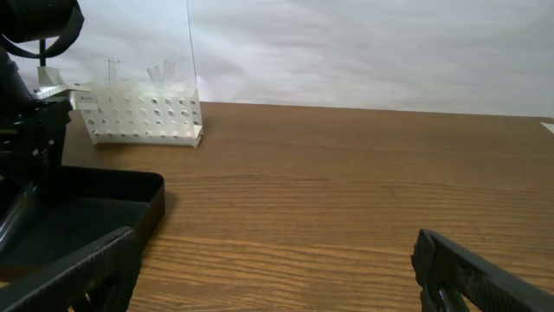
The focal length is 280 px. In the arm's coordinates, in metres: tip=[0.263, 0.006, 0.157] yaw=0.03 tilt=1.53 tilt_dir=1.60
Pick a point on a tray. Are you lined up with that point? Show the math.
Tray: at (130, 187)
Going straight down, the gripper lands: below the image
Gap right in the image ≈ -0.179 m
Gap up in the image ≈ 0.205 m
Image right, in the arm's axes = (cos(yaw), sin(yaw)) = (cos(0.03), sin(0.03)) = (1.000, 0.030)
Image up, in the arm's axes = (-sin(yaw), cos(yaw)) = (-0.030, 1.000)
Move = gap right * image right + gap up * image up = -0.179 * (1.000, 0.030) + 0.205 * (-0.030, 1.000) = (-0.185, 0.200) m
Target = tip + move = (0.263, 0.006) + (-0.185, 0.200) = (0.078, 0.206) m
Distance to move = sqrt((-0.185)^2 + 0.200^2) = 0.272 m
Lined up (within 0.02 m)? 0.272 >= 0.02, so no
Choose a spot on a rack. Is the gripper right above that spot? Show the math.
Rack: at (142, 113)
Going straight down, the gripper lands: below the image
Gap right in the image ≈ -0.216 m
Gap up in the image ≈ 0.350 m
Image right, in the arm's axes = (cos(yaw), sin(yaw)) = (cos(0.03), sin(0.03)) = (1.000, 0.030)
Image up, in the arm's axes = (-sin(yaw), cos(yaw)) = (-0.030, 1.000)
Move = gap right * image right + gap up * image up = -0.216 * (1.000, 0.030) + 0.350 * (-0.030, 1.000) = (-0.227, 0.344) m
Target = tip + move = (0.263, 0.006) + (-0.227, 0.344) = (0.036, 0.350) m
Distance to move = sqrt((-0.227)^2 + 0.344^2) = 0.412 m
Lined up (within 0.02 m)? 0.412 >= 0.02, so no
